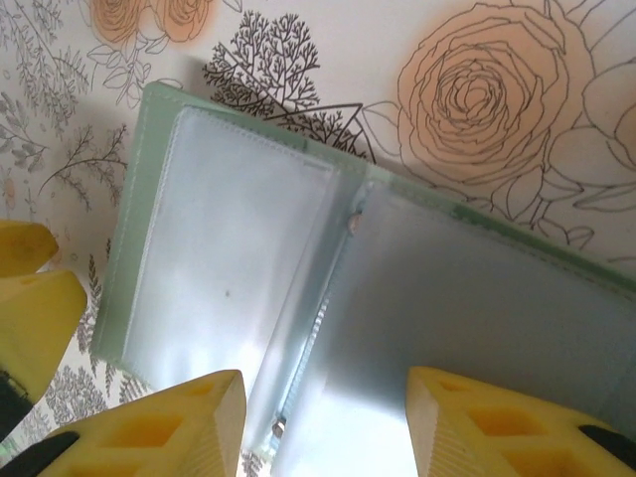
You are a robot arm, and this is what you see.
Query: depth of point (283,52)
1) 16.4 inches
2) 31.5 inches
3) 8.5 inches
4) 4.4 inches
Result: 4
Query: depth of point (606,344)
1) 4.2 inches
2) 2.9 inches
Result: 2
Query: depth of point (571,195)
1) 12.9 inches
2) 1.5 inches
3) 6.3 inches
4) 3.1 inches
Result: 4
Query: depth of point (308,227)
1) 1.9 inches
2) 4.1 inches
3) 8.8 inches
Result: 2
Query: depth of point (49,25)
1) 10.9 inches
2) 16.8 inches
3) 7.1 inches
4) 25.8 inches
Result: 3
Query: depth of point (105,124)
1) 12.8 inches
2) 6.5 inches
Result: 2
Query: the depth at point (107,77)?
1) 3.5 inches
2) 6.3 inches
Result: 2
